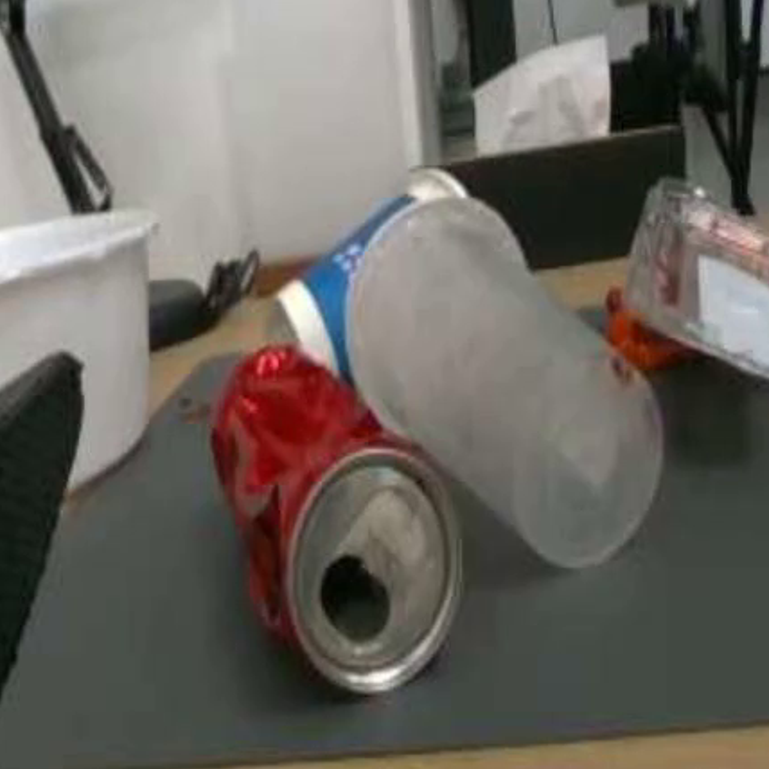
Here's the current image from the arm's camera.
- the can located at 344,511 span across: 64 mm
